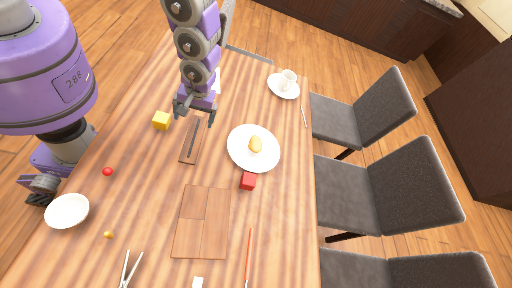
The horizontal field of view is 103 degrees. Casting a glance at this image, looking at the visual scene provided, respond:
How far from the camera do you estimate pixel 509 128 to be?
2.211 metres

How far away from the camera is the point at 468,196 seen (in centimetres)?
235.4

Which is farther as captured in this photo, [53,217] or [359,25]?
[359,25]

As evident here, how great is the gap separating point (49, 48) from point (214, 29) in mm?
414

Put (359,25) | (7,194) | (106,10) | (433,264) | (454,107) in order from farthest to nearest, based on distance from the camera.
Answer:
(359,25)
(454,107)
(106,10)
(7,194)
(433,264)

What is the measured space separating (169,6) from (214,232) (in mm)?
592

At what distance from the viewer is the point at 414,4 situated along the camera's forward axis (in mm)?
2986

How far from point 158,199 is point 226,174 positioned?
0.785ft

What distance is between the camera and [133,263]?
559mm

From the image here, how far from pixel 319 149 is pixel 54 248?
1876 millimetres

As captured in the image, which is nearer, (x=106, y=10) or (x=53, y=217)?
(x=53, y=217)

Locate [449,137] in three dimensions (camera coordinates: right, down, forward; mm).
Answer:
(2569, -86, 2751)

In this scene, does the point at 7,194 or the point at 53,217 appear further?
the point at 7,194

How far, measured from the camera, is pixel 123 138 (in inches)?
28.50

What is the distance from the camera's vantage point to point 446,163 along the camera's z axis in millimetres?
2554

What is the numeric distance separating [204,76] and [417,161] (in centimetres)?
111.8

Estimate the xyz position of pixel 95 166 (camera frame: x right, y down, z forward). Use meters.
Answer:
(-0.504, 0.071, 0.651)

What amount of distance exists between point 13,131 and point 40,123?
0.229 feet

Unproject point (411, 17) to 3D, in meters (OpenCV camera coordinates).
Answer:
(2.342, -1.905, 3.120)

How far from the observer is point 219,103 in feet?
3.089

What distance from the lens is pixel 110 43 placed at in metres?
1.880

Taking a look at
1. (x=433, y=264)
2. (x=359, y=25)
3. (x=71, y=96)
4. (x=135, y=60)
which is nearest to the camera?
(x=71, y=96)

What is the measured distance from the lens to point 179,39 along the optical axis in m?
0.404
